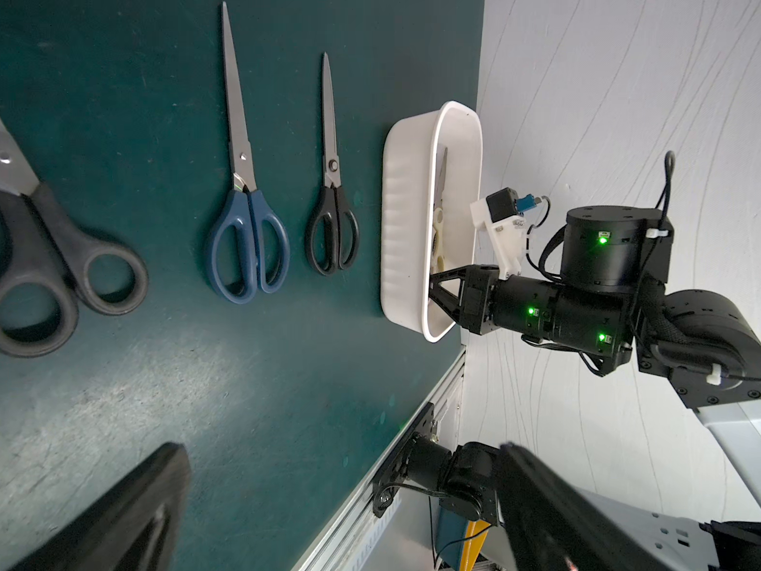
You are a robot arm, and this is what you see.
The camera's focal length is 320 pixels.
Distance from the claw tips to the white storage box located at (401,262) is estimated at 11 inches.
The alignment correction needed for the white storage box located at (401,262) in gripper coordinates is 3 inches right and 2 inches down.
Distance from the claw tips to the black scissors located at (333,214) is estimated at 8 inches.
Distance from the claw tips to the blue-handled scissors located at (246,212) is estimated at 6 inches.
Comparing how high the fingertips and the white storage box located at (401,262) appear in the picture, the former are lower.
